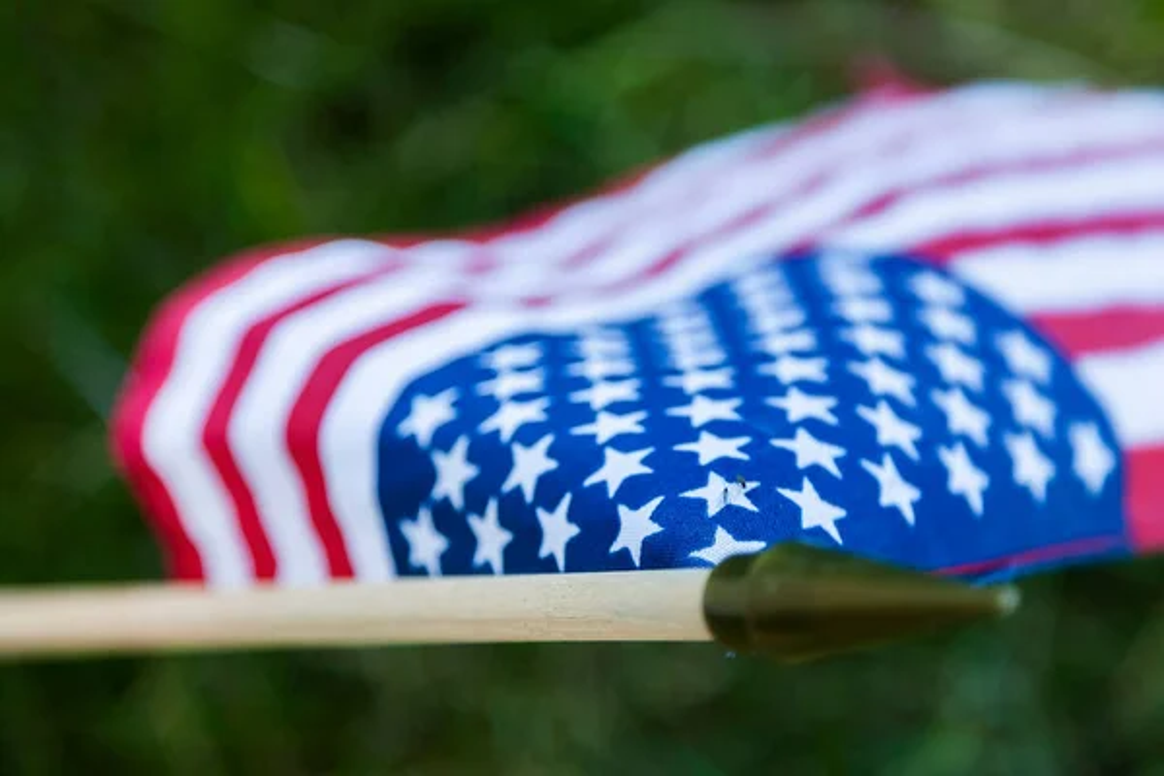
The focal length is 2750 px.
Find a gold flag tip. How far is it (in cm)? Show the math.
Location: (835, 602)
Opposite edges: (703, 602), (1017, 602)
Apparent span = 1017 − 703 = 314 px
Actual span ≈ 2.0 cm
Distance from the camera = focal length × actual span ÷ apparent span = 2750 × 2.0 ÷ 314 = 17.5 cm
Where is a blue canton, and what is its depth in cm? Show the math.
Location: (757, 435)
Opposite edges: (385, 452), (1106, 423)
Apparent span = √((1106 − 385)² + (452 − 423)²) = 722 px
Actual span ≈ 5.9 cm
Distance from the camera = focal length × actual span ÷ apparent span = 2750 × 5.9 ÷ 722 = 22.5 cm
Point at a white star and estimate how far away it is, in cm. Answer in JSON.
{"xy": [724, 493], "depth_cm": 19.9}
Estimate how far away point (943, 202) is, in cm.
28.2
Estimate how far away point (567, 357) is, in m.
0.235
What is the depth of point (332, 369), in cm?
25.1
